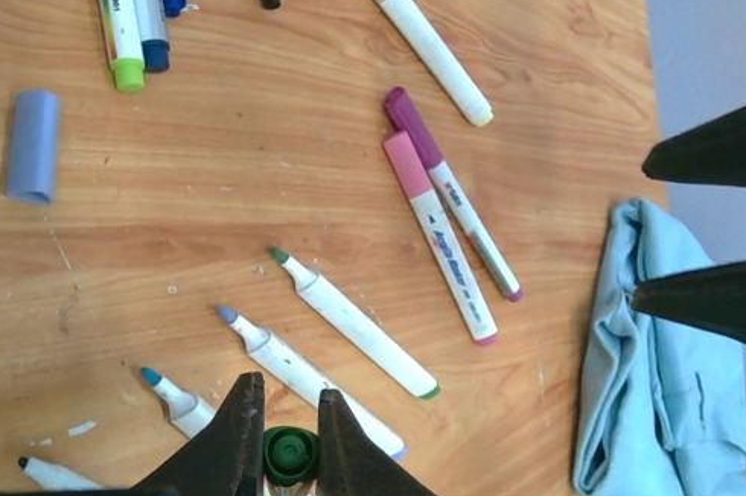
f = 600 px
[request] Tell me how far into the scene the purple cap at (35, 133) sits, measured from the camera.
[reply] around 16.6cm
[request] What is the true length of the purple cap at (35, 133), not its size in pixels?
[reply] around 3.1cm
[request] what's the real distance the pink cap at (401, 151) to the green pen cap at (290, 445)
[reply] around 19.4cm
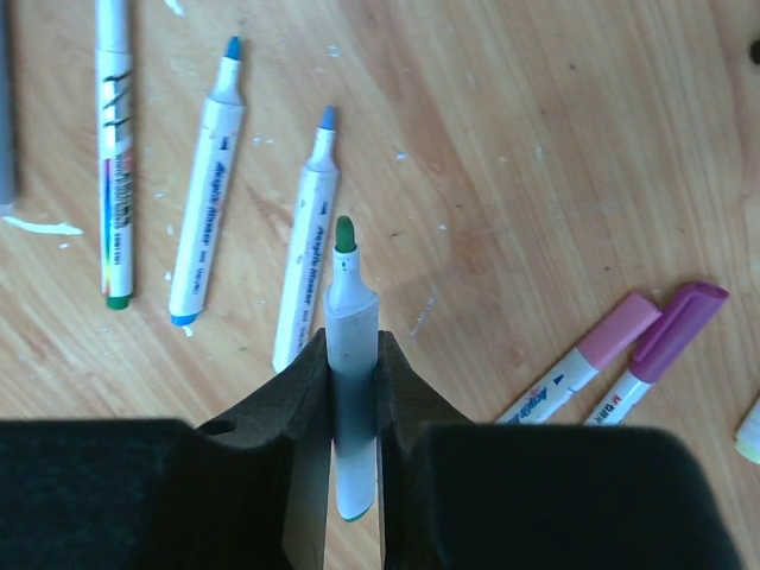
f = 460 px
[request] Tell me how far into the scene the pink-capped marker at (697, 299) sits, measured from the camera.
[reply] around 15.8cm
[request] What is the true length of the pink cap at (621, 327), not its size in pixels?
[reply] around 3.0cm
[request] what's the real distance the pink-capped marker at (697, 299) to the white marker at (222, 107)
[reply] around 17.3cm
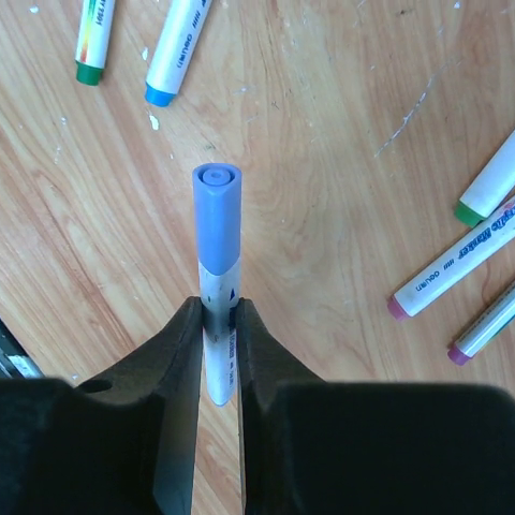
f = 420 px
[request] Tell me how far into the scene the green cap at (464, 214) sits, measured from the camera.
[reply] around 17.0cm
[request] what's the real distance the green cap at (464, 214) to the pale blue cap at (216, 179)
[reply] around 12.0cm
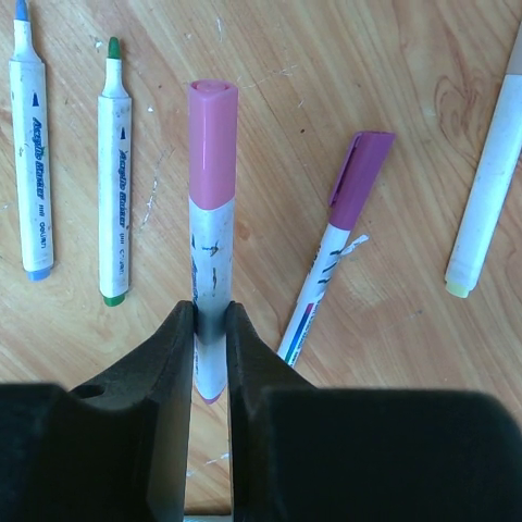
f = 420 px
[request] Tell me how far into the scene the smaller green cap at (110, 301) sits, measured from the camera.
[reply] around 19.4cm
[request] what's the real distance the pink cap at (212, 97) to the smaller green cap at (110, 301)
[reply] around 12.5cm
